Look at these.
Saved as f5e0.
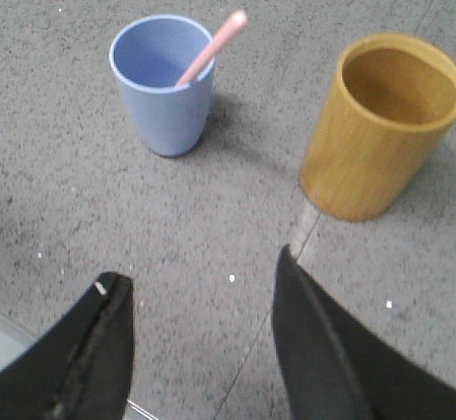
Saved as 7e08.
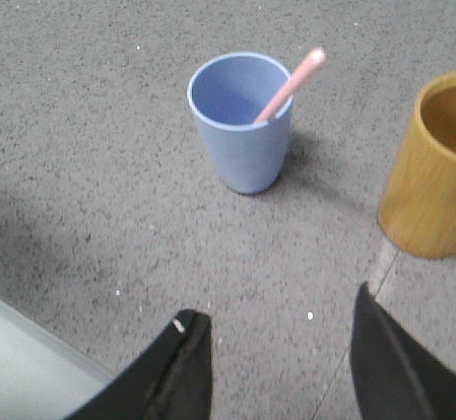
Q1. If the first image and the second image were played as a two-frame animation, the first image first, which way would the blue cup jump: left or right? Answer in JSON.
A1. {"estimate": "right"}

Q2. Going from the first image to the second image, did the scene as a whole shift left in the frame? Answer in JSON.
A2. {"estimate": "no"}

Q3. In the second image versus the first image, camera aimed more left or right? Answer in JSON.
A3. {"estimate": "left"}

